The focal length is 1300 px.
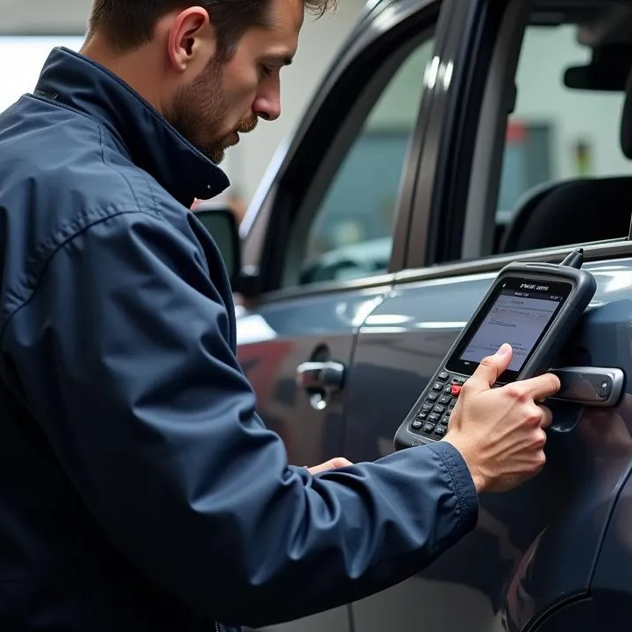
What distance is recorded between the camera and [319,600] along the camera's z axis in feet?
4.29

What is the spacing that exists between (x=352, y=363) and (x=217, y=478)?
2.69ft

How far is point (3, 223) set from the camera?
4.25 feet

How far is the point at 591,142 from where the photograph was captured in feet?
33.9

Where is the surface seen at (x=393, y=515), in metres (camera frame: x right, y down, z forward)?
(0.08, 0.20, 1.34)

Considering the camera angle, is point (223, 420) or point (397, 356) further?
point (397, 356)

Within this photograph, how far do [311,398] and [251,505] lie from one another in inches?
37.2

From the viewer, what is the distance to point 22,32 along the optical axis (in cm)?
1300

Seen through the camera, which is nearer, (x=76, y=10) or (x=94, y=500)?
(x=94, y=500)

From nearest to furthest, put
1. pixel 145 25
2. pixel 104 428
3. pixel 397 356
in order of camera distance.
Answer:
pixel 104 428 < pixel 145 25 < pixel 397 356

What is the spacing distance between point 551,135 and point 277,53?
30.9 ft

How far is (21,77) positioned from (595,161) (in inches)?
285

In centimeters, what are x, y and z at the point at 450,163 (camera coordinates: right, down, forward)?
(22, -25, 213)

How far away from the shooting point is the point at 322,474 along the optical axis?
143 centimetres

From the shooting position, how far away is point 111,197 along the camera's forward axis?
1.27m

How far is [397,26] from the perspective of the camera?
2.41 m

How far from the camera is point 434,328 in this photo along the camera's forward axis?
182cm

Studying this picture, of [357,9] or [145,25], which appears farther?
[357,9]

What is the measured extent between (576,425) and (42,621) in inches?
23.9

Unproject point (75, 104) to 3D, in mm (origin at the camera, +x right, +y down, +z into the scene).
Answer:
(-266, -234, 1433)

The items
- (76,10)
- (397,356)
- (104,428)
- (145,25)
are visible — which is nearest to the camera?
(104,428)

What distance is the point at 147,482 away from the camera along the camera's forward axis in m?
1.22

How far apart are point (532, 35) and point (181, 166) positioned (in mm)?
1060
